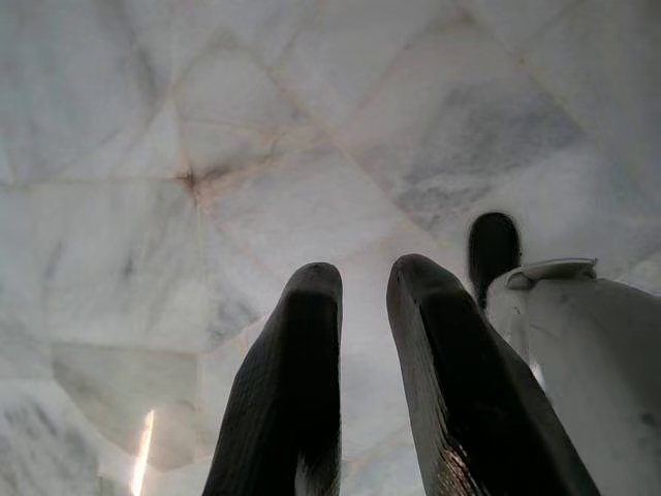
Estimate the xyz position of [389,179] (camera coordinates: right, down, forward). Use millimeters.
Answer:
(83, -109, 657)

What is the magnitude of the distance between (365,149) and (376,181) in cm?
5.3

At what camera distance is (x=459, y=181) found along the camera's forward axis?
634 millimetres

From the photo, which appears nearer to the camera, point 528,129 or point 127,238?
point 528,129

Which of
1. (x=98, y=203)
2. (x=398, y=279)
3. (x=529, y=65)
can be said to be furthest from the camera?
(x=98, y=203)

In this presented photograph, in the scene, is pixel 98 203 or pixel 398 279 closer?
pixel 398 279

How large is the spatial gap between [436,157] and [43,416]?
99.8cm

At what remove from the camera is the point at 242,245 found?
0.73 metres

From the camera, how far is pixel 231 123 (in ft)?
2.30

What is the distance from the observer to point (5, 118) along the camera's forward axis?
87.2cm

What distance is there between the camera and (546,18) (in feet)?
1.89

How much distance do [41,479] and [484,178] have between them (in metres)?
1.14

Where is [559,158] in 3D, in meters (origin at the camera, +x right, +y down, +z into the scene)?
(0.315, -0.129, 0.598)

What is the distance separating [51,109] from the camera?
0.84m

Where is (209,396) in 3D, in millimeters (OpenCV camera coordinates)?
(-244, 281, 813)

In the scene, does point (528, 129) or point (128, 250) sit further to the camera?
point (128, 250)

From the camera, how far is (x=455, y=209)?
0.64 m

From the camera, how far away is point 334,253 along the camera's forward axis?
2.283ft

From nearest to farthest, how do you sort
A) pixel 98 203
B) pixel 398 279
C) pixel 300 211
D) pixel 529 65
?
pixel 398 279 < pixel 529 65 < pixel 300 211 < pixel 98 203

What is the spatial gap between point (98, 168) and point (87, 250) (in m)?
0.17

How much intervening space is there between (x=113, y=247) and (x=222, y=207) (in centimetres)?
26.6

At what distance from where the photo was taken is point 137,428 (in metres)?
0.88

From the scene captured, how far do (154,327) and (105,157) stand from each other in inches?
13.35
